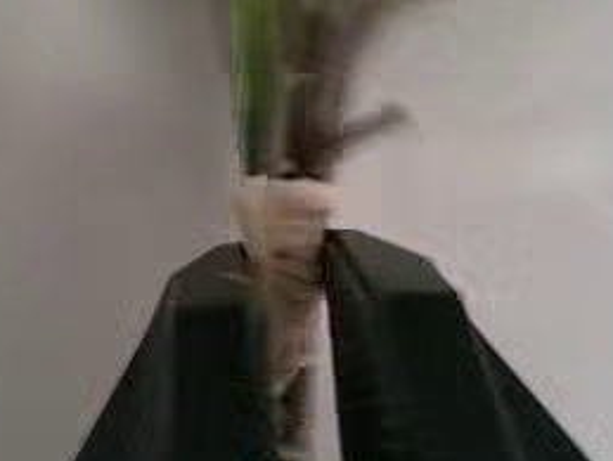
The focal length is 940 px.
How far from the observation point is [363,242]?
0.297 feet

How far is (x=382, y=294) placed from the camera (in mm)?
80

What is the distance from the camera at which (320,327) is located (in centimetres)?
10.2

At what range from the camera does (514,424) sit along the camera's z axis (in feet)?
0.234

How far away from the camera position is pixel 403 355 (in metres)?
0.074

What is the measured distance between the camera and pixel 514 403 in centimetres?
7.3

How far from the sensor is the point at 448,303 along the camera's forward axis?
3.09 inches
